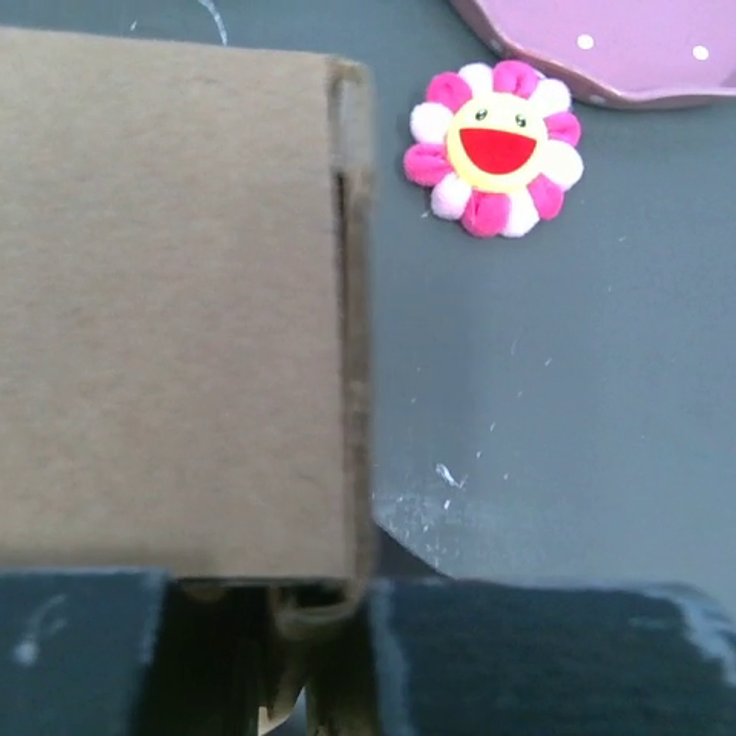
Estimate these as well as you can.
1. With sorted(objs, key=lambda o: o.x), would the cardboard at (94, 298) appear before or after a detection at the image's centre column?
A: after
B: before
B
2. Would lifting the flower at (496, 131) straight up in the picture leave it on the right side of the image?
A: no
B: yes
B
